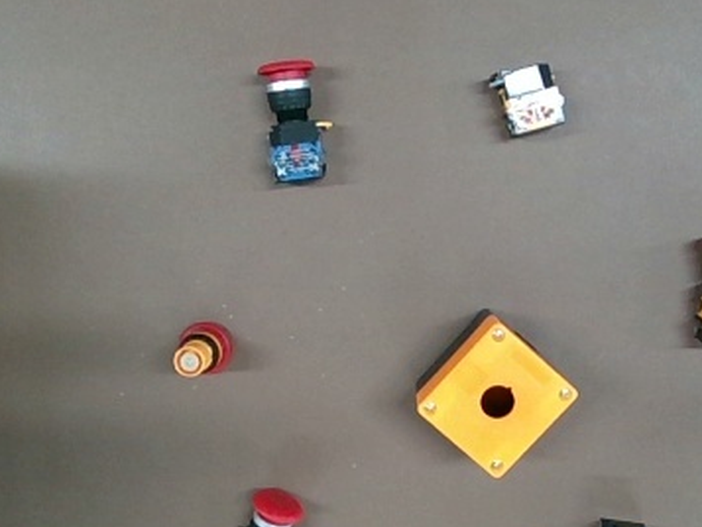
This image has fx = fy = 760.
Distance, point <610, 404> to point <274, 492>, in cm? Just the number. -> 25.3
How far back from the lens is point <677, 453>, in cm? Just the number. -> 53.9
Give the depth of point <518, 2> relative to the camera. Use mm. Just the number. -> 515
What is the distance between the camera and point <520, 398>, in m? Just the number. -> 0.478
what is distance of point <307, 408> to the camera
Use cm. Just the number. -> 55.1
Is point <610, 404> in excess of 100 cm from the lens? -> no
